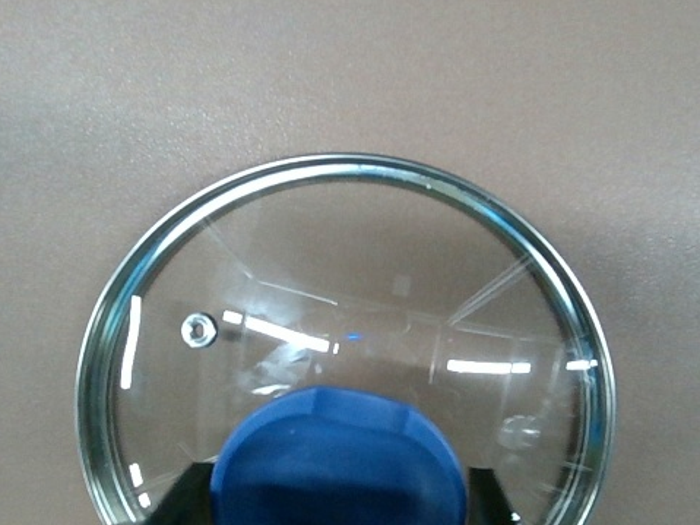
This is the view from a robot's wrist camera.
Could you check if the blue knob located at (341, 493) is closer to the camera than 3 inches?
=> No.
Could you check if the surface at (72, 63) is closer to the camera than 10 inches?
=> Yes.
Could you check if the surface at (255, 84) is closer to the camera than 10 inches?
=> Yes.
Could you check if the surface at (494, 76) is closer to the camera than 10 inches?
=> Yes.
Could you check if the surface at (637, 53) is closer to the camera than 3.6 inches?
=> No.
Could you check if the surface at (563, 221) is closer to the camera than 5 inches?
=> No.
